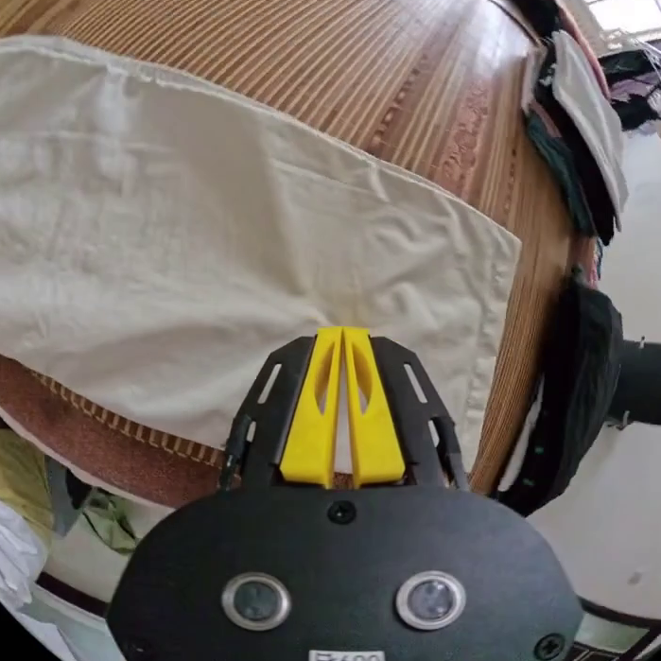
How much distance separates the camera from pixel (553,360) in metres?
approximately 0.343 meters
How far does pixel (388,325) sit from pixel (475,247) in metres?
approximately 0.132 meters
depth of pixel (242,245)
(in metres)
approximately 0.169 meters
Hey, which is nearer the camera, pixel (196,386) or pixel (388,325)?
pixel (196,386)
